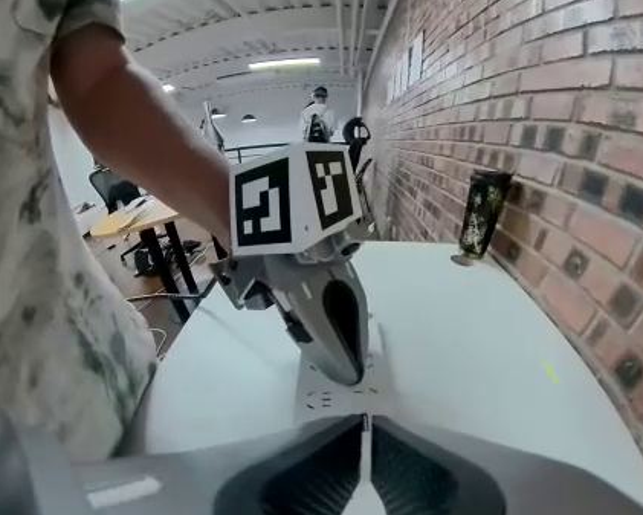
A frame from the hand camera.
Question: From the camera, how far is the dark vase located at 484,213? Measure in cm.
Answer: 40.3cm

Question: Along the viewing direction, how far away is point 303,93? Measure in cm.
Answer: 460.5cm

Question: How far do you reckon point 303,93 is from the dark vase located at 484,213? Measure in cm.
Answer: 542.6cm

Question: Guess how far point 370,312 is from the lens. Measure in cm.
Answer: 32.1cm

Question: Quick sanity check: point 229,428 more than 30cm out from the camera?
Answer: No

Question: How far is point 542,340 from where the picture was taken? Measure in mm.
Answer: 229mm

